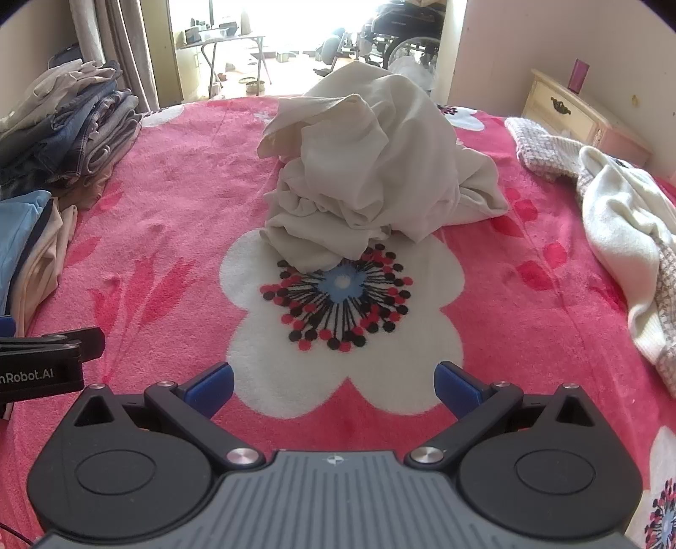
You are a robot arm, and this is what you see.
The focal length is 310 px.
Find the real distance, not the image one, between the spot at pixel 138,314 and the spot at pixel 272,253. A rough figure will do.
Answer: 0.15 m.
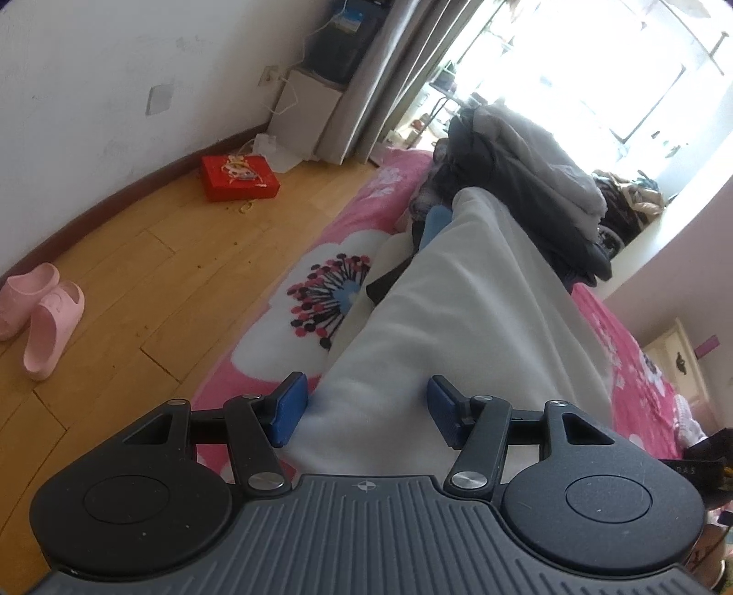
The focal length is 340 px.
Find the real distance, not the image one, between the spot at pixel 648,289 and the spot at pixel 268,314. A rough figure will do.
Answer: 1.99 m.
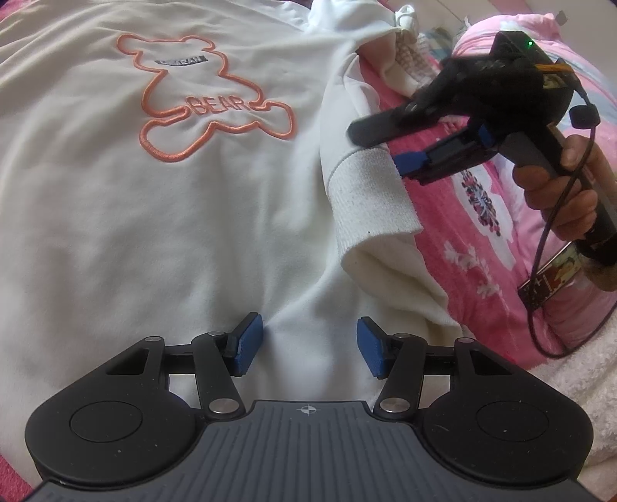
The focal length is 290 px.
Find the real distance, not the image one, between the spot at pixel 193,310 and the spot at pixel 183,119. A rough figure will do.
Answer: 0.13 m.
